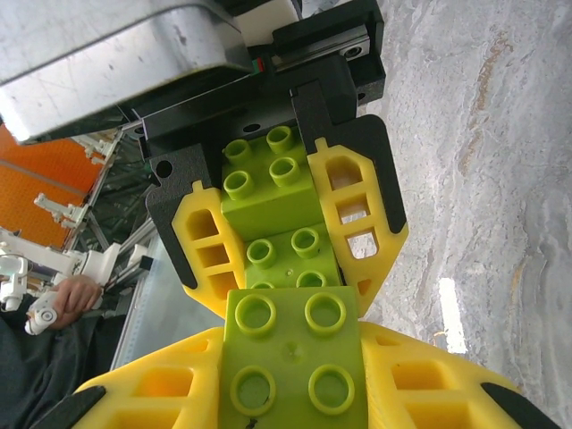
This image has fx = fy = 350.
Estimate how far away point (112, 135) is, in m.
3.399
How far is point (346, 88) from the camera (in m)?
0.105
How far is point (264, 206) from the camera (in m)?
0.113
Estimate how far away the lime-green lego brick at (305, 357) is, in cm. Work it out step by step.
Real span ≈ 3.1 cm
Endpoints: (222, 357), (361, 357)
Apparent span = 361 - 222 = 139 px
Distance from the camera = focal length · real span / apparent span = 350 · 3.1 / 139 = 7.8 cm
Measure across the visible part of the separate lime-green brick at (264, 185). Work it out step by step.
Real span ≈ 3.5 cm
Endpoints: (252, 140), (278, 233)
Apparent span = √((278 - 252)² + (233 - 140)²) = 97 px
